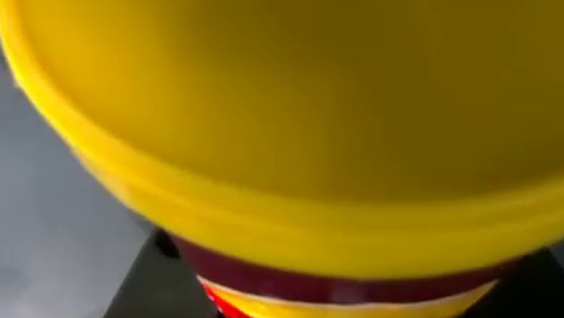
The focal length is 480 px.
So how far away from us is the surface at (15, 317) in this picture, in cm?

I'd say 25.0 centimetres.

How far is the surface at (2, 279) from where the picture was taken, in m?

Roughly 0.261 metres from the viewpoint.

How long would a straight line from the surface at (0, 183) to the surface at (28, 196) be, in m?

About 0.021 metres, straight-line.

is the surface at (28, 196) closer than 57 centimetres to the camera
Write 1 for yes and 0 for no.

1

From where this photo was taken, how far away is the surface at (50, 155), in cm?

Estimated at 29.4 centimetres.

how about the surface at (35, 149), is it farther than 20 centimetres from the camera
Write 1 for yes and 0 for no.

1

